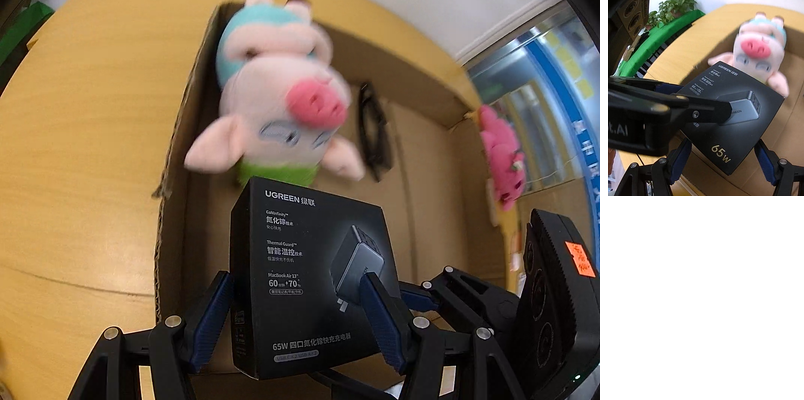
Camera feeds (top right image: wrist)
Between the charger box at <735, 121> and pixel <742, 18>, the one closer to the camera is the charger box at <735, 121>.
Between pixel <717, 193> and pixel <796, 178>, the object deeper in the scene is pixel <717, 193>.
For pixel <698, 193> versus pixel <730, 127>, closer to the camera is pixel <730, 127>.
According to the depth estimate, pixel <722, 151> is 9.1cm from the camera.
